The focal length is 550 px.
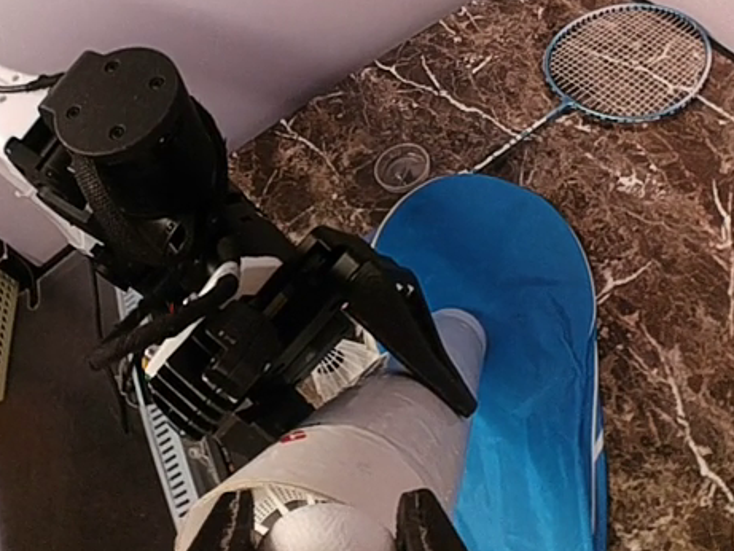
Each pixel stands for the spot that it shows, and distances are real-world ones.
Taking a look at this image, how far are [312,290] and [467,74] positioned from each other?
0.548 m

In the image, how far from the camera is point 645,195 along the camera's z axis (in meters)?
0.511

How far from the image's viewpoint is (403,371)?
23.2 centimetres

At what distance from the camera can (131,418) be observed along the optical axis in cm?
58.8

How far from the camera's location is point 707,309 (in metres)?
0.436

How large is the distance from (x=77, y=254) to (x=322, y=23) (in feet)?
1.692

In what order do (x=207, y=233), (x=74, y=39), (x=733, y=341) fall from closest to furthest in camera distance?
(x=207, y=233)
(x=733, y=341)
(x=74, y=39)

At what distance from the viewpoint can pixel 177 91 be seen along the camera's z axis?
19.8 centimetres

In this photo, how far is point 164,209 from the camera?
9.13 inches

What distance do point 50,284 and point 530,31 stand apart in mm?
812

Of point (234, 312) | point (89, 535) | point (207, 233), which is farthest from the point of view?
point (89, 535)

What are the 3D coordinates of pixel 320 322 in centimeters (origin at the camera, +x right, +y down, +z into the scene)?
(-1.9, 2.0, 22.7)

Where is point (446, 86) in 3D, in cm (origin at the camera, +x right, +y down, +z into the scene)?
(10.6, -24.3, 67.7)

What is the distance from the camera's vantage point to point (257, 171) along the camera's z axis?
2.362 feet

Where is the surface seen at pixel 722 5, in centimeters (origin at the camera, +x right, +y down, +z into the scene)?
(45.6, -32.6, 53.0)

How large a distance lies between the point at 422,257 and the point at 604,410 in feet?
0.726

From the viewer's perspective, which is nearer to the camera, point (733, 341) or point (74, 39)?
point (733, 341)

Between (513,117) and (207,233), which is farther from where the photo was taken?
(513,117)

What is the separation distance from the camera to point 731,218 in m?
0.463

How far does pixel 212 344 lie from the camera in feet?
0.519

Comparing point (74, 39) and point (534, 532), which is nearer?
point (534, 532)

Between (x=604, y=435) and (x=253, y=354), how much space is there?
0.369 metres

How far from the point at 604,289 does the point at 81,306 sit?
2.200 ft
